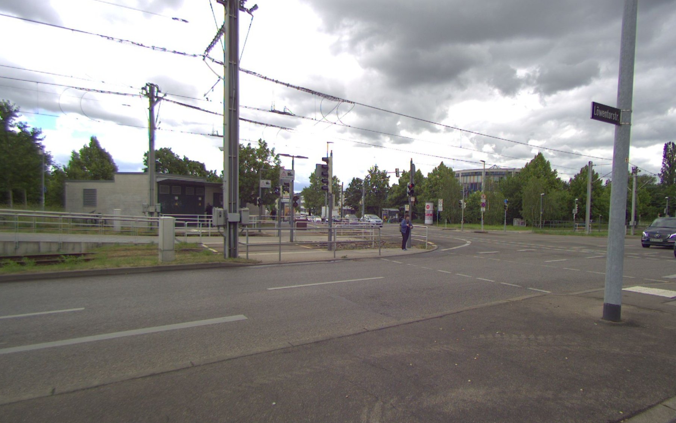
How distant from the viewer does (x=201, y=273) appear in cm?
868

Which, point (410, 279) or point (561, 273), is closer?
point (410, 279)

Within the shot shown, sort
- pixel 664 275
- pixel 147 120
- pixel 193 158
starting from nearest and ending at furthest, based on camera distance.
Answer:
1. pixel 664 275
2. pixel 147 120
3. pixel 193 158

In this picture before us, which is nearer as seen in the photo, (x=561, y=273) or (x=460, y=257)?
(x=561, y=273)

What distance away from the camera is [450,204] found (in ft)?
205

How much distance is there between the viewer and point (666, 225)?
21.5m

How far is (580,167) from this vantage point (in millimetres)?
66068

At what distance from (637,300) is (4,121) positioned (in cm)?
3370

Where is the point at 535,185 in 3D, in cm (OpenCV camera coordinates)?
(2942, -375, 5452)

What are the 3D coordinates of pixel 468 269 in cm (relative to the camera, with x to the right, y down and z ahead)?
(355, 150, 997)

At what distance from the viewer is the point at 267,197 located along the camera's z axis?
32.5 m

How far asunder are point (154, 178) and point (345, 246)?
18080mm

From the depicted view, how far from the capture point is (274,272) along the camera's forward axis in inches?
356

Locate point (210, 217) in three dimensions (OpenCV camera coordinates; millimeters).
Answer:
(-3807, 171, 11193)

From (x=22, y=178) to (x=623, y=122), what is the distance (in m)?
33.3

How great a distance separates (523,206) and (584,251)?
43366 mm

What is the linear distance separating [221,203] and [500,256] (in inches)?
387

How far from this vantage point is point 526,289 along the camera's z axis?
24.3 ft

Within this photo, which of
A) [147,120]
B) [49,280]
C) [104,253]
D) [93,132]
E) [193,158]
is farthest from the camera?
[193,158]

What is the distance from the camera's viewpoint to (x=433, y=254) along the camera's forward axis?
43.8 ft

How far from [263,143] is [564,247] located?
2500cm

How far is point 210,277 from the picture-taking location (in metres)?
8.21

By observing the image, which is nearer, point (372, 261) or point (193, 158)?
point (372, 261)
